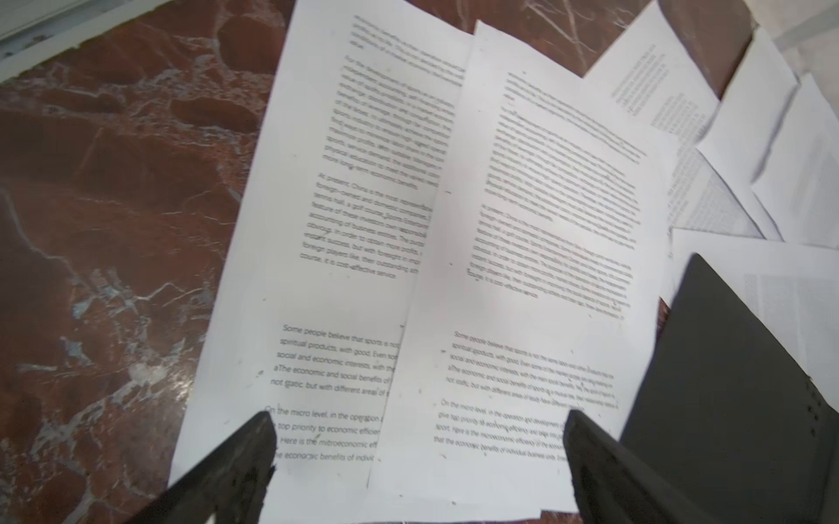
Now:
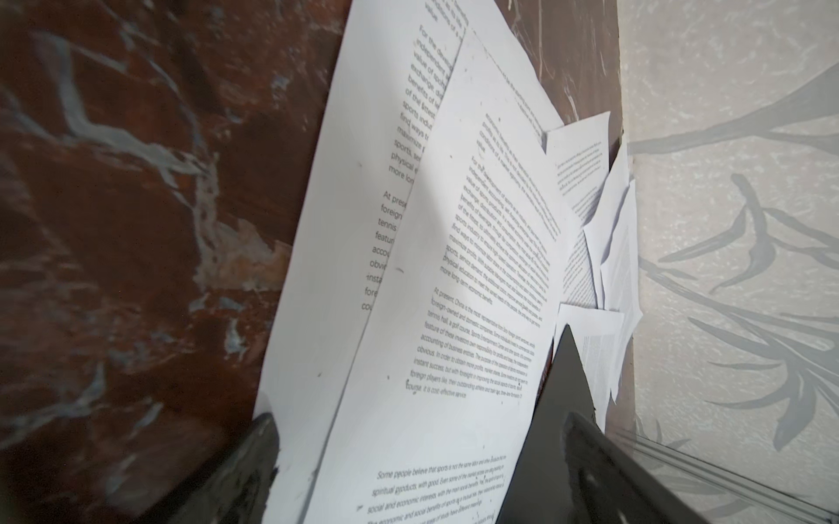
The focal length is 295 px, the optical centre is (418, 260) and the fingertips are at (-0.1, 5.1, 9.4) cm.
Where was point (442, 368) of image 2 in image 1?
[501, 266]
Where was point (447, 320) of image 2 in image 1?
[499, 229]
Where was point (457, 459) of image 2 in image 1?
[540, 352]
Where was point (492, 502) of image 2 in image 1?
[603, 419]
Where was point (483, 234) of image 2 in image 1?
[526, 162]
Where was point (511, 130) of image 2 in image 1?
[540, 76]
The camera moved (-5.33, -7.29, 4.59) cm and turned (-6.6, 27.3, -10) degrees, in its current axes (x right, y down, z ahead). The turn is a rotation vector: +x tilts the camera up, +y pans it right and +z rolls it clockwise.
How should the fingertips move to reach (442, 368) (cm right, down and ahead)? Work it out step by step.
In image 1: (501, 266)
Lens distortion: small
Without the rotation = (501, 266) rotated by (6.6, -27.3, 10) degrees = (359, 233)
Shift in y = 233 - 368 = -135 px
Pixels from centre = 233 - 260 = -27 px
Depth = (focal length · move down - pixels from centre · move ahead) / shift = (295 · (-7.29) - (-27) · 4.59) / (-135) = (-2150.55 - (-123.93)) / (-135) = -2026.62 / (-135) = 15.0 cm
Right of the camera ≈ 1.2 cm
Down from the camera ≈ 5.1 cm
From the fingertips = (right, down, depth) - fingertips = (1.2, 5.1, 15.0) - (-0.1, 5.1, 9.4) = (1.3, 0.0, 5.6) cm
Between the fingers? no
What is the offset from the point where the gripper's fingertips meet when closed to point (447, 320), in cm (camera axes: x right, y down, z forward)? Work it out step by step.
In image 1: (499, 229)
Lens distortion: small
Without the rotation = (499, 229) rotated by (6.6, -27.3, 10) degrees = (364, 197)
Shift in y = 197 - 320 = -123 px
Pixels from centre = 197 - 260 = -63 px
Depth = (focal length · move down - pixels from centre · move ahead) / shift = (295 · (-7.29) - (-63) · 4.59) / (-123) = (-2150.55 - (-289.17)) / (-123) = -1861.38 / (-123) = 15.1 cm
Right of the camera ≈ 1.5 cm
Down from the camera ≈ 2.8 cm
From the fingertips = (right, down, depth) - fingertips = (1.5, 2.8, 15.1) - (-0.1, 5.1, 9.4) = (1.6, -2.3, 5.7) cm
Between the fingers? no
